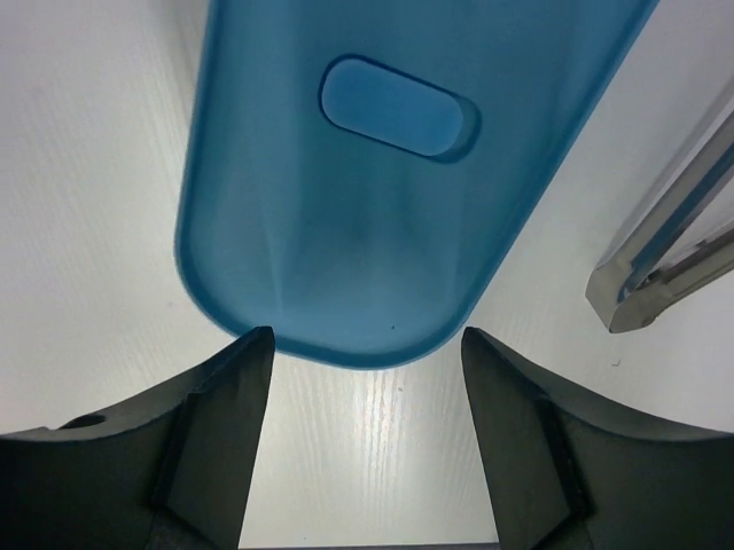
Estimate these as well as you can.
**Say whether the light-blue lunch box located at (x=389, y=171) is located less than 0.24 m from the camera that shot this.**
yes

**Of the two, the spot at pixel (x=137, y=312) and the spot at pixel (x=467, y=442), which is closest to the camera? Tell me briefly.**
That's the spot at pixel (x=137, y=312).

**Let me know how far beyond the spot at pixel (x=142, y=402) the spot at pixel (x=663, y=228) sits along the viewing direction. Tell me briefly.**
It's 0.098 m deeper.

**what is distance between the light-blue lunch box located at (x=389, y=171) and the spot at pixel (x=663, y=228)
Tell me briefly.**
That's roughly 0.127 m.

**0.4 m — is the spot at pixel (x=10, y=183) closer than that to the camera?**
yes

